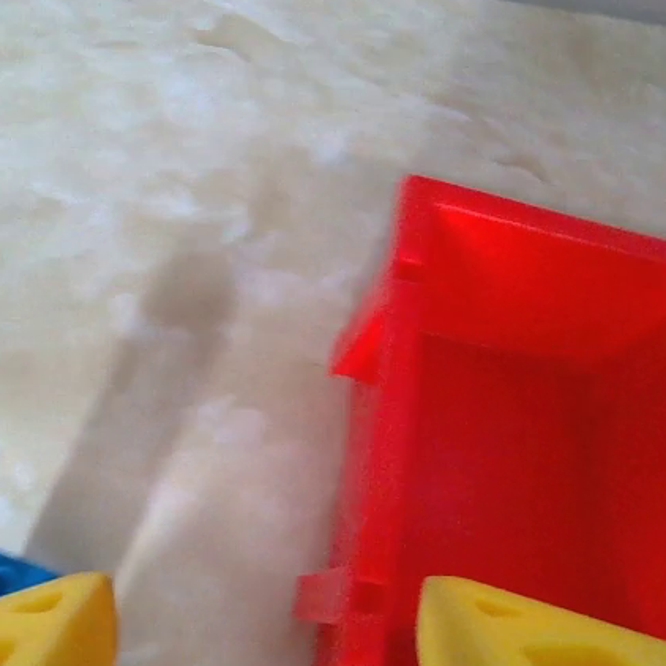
Query: For alignment with the blue lego at (5,572), would you move the gripper left or right?
Result: Left.
Query: Please estimate how far the blue lego at (5,572) lies ahead of the gripper tips along its pointing axis. Roughly is fine.
Result: 0.06 m.
Query: Before grasping the red tray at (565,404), does the gripper need to go left? (Y/N)
Result: N.
Query: Distance from the jaw tips to the red tray along the approach axis? Roughly is fine.
Result: 0.16 m.
